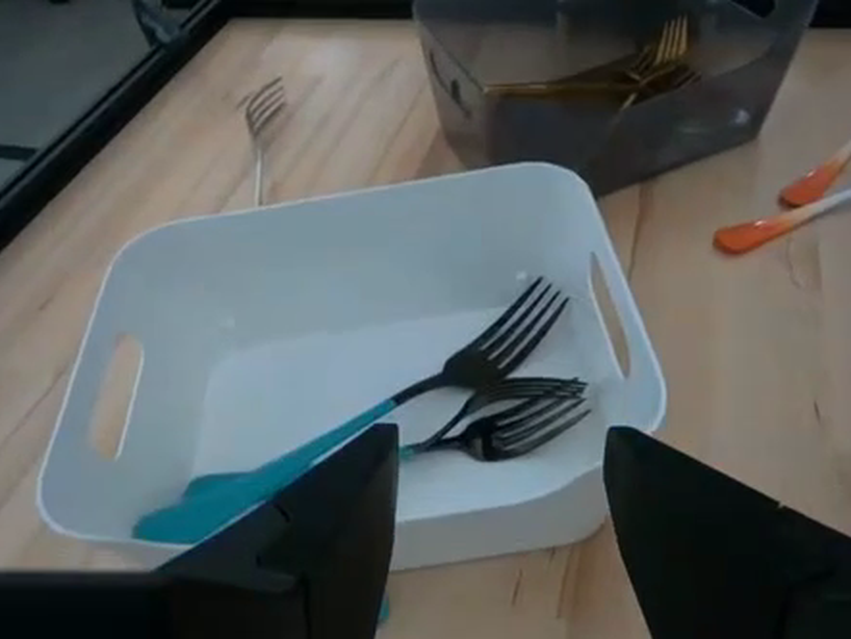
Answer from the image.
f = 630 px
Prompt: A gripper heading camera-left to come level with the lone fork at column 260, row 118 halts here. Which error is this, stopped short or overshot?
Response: Stopped short.

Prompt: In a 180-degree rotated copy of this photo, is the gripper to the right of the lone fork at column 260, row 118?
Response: No.

